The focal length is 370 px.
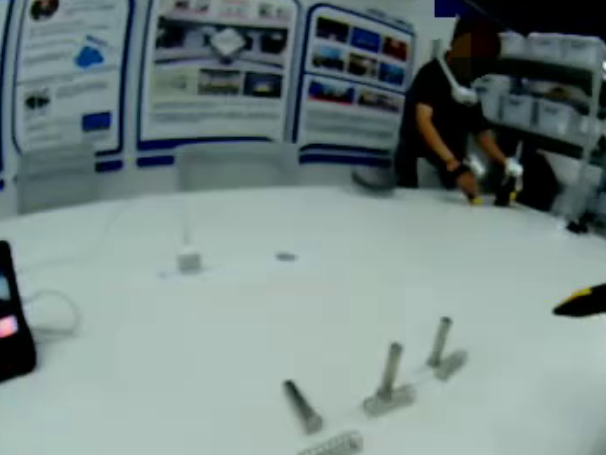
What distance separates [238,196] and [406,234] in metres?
0.50

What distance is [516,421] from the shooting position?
27.3 cm

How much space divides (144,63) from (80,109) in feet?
1.44

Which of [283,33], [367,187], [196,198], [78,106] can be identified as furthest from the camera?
[283,33]

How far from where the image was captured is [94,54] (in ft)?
5.46

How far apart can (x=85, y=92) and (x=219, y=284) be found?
185.9cm

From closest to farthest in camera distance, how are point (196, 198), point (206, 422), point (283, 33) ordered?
point (206, 422) < point (196, 198) < point (283, 33)

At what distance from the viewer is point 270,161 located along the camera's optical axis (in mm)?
1228

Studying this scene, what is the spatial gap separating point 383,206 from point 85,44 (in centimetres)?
184.9

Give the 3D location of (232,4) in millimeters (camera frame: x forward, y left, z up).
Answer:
(1943, 440, 1403)

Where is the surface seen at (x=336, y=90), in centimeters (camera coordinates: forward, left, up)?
(248.8, -22.2, 98.4)

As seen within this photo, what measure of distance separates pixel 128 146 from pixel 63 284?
1710 mm

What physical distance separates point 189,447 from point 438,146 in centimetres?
144.1

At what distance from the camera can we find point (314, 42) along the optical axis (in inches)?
89.63

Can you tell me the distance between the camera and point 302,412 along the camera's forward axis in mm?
262

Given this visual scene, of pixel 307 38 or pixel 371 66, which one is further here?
pixel 371 66

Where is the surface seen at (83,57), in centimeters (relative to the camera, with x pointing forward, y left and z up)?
(164.0, 121.0, 101.7)

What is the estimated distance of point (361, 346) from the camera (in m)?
0.39

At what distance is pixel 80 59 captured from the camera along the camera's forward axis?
163.3 centimetres

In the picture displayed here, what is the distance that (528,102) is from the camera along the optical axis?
2262 mm

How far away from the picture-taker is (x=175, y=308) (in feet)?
1.43

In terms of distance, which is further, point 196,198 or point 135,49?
point 135,49

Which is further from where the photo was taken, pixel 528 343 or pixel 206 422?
pixel 528 343
